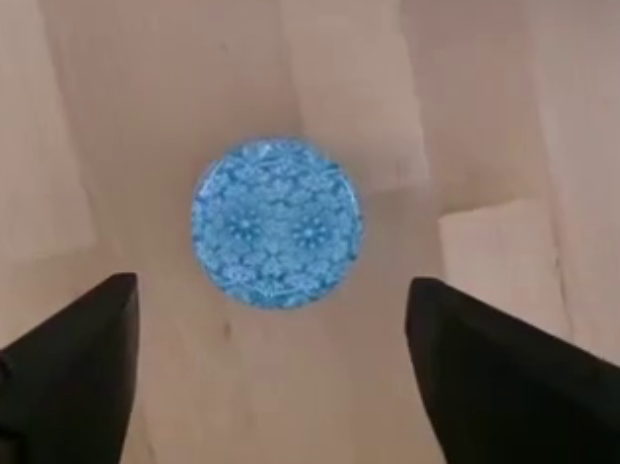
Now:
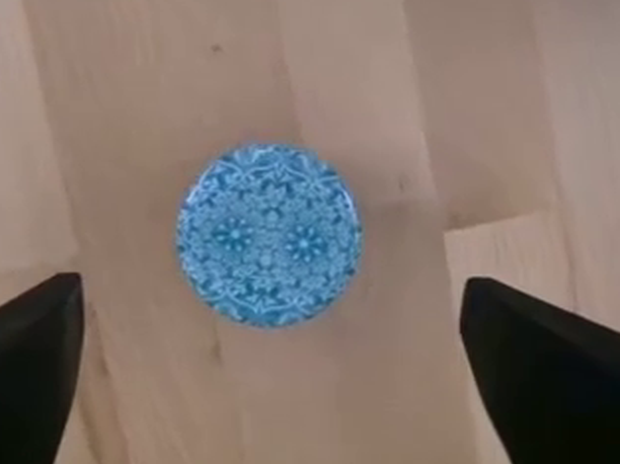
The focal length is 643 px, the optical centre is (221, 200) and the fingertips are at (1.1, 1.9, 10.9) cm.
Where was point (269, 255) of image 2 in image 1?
[277, 243]
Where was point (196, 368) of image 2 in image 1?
[209, 347]
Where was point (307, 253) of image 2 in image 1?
[312, 241]
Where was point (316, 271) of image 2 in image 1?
[321, 257]
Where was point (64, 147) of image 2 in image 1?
[81, 143]
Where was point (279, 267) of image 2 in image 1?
[286, 254]
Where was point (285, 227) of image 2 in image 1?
[292, 217]
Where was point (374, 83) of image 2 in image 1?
[372, 78]
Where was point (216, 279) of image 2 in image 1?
[228, 266]
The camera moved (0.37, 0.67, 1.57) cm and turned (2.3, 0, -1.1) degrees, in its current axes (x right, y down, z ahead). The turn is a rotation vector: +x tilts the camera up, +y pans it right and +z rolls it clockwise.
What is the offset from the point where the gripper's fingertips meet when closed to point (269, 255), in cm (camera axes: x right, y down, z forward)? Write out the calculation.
Match in image 1: (277, 243)
Lens distortion: small
Without the rotation = (277, 243) rotated by (-2.3, 0, 1.1) degrees = (276, 270)
Shift in y = 270 - 255 = 15 px
Pixels from centre = 270 - 200 = 70 px
Depth = (focal length · move down - pixels from centre · move ahead) / shift = (643 · 0.67 - 70 · 1.57) / 15 = (430.81 - 109.9) / 15 = 320.91 / 15 = 21.4 cm
Right of the camera = (x - centre x) · depth / focal length = (269 - 221) · 21.4 / 643 = 1.6 cm
Down from the camera = (y - centre y) · depth / focal length = (255 - 200) · 21.4 / 643 = 1.8 cm
Offset = (right, down, depth) - fingertips = (1.6, 1.8, 21.4) - (1.1, 1.9, 10.9) = (0.5, -0.1, 10.5) cm
Is that point where the fingertips would close? no
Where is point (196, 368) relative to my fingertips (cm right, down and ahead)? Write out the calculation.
Match in image 1: (209, 347)
Lens distortion: small
Without the rotation = (209, 347) rotated by (-2.3, 0, 1.1) degrees = (206, 374)
Shift in x = 206 - 196 = 10 px
Pixels from centre = 206 - 221 = -15 px
Depth = (focal length · move right - pixels from centre · move ahead) / shift = (643 · 0.37 - (-15) · 1.57) / 10 = (237.91 - (-23.55)) / 10 = 261.46 / 10 = 26.1 cm
Right of the camera = (x - centre x) · depth / focal length = (196 - 221) · 26.1 / 643 = -1.0 cm
Down from the camera = (y - centre y) · depth / focal length = (368 - 200) · 26.1 / 643 = 6.8 cm
Offset = (right, down, depth) - fingertips = (-1.0, 6.8, 26.1) - (1.1, 1.9, 10.9) = (-2.1, 4.9, 15.2) cm
Is that point where the fingertips would close? no
